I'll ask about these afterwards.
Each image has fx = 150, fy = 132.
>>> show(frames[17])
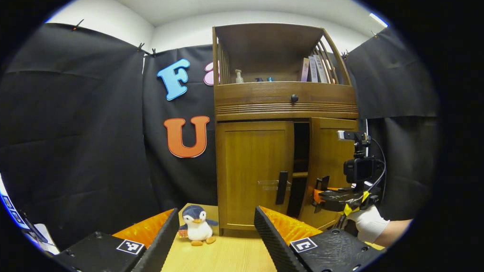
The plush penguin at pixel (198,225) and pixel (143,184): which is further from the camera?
Pixel (143,184).
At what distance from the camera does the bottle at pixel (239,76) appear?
Around 31.2 inches.
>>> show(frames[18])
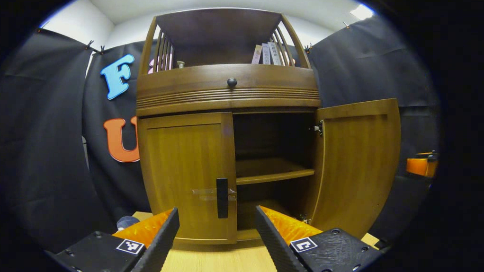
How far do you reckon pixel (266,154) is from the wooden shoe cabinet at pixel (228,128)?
Around 16.1 inches.
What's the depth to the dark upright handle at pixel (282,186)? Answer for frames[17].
Around 18.4 inches.
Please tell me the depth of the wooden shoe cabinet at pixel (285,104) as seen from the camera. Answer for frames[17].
Around 19.1 inches.
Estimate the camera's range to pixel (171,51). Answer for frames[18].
Around 23.3 inches.
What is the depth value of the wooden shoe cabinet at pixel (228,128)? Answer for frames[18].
Around 14.8 inches.
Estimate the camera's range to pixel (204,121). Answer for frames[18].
Around 14.5 inches.
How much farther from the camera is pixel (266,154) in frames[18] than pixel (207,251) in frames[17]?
12.2 inches.
